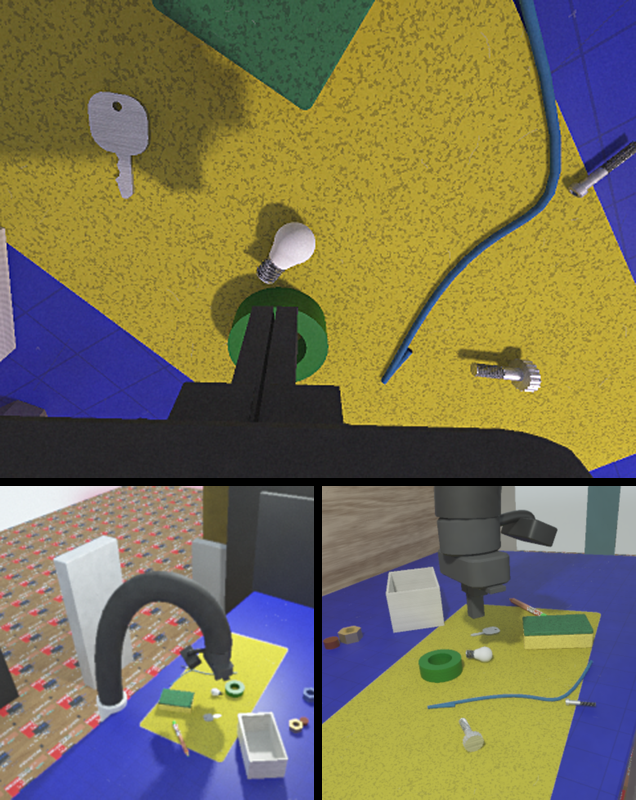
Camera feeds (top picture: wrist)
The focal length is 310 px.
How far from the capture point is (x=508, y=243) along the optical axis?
17.4 cm

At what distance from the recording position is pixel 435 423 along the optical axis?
9.19 inches

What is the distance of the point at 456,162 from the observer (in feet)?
0.503

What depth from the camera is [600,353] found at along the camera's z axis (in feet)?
0.692

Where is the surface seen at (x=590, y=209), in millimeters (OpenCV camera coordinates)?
(141, -15, 168)

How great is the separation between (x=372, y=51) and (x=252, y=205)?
0.087 meters

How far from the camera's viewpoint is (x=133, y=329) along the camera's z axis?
0.185m

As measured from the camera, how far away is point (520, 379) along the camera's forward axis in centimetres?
19.9

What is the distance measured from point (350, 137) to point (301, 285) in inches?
3.33

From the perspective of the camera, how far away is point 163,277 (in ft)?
0.561

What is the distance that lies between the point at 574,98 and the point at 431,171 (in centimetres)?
6.8

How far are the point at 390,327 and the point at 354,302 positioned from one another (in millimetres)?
30

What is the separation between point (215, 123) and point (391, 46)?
0.274ft

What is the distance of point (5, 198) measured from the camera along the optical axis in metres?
0.148

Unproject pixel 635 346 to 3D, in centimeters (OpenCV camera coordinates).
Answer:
(20.4, 6.9, 21.0)

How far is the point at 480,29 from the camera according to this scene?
0.131 metres

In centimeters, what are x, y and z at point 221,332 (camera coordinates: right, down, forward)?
(-6.1, 5.8, 18.9)

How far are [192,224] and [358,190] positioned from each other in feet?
0.288
